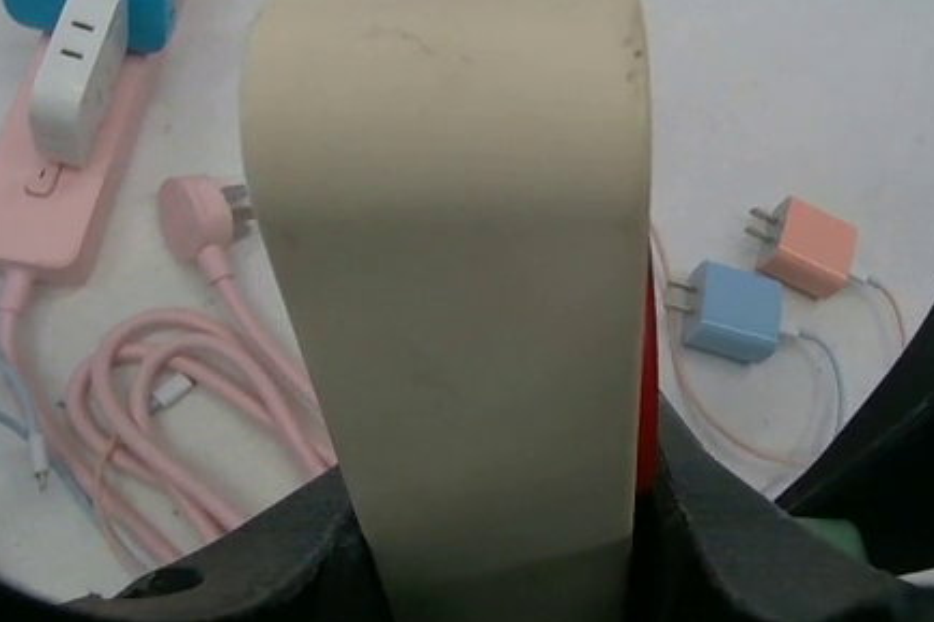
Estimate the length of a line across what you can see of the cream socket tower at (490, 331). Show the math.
Physical size: about 2.8 cm
Edges: (295, 331), (642, 331)
Apparent size = 642 - 295 = 347 px
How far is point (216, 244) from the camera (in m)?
0.359
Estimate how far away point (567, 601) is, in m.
0.098
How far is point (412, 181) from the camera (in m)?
0.059
